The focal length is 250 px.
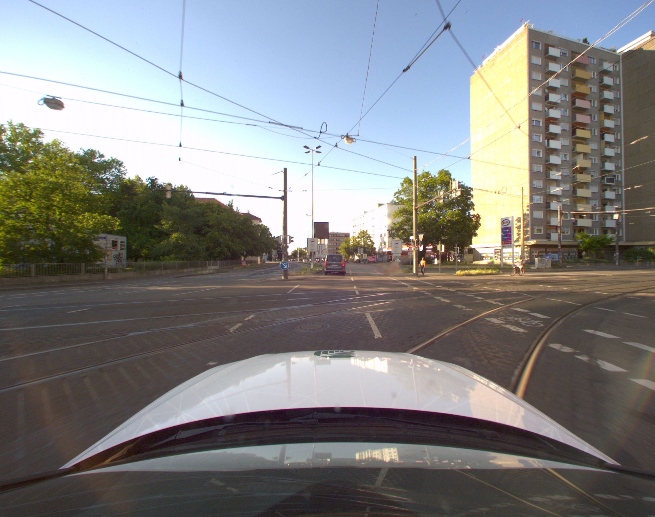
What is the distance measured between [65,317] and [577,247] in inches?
2628

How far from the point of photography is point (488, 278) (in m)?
19.7

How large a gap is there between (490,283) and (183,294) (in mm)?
17509

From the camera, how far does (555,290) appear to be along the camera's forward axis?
462 inches

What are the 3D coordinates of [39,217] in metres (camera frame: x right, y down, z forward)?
(-19.75, -2.76, 17.27)

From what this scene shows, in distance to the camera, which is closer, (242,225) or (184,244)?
(184,244)

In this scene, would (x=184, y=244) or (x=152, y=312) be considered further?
(x=184, y=244)

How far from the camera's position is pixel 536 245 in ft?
141

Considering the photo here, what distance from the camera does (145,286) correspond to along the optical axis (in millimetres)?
15431

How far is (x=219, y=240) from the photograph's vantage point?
40539 millimetres

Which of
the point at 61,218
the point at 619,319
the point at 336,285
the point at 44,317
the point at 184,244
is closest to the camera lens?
the point at 619,319

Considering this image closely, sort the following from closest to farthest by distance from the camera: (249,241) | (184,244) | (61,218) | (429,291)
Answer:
(429,291) < (61,218) < (184,244) < (249,241)

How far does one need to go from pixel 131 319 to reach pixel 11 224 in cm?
1885

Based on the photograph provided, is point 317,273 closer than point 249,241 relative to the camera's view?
Yes

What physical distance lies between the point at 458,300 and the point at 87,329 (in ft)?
35.4

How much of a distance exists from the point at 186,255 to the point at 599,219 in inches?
2851

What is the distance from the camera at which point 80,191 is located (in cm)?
2102

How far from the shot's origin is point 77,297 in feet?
36.1

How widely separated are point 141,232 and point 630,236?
297 feet

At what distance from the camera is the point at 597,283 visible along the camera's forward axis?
1509 centimetres

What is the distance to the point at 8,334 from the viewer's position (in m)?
5.35

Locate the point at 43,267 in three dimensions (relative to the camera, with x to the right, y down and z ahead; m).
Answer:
(-21.18, 0.69, 18.87)

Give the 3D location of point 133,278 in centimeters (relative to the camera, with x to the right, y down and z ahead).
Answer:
(-1737, 179, 2253)
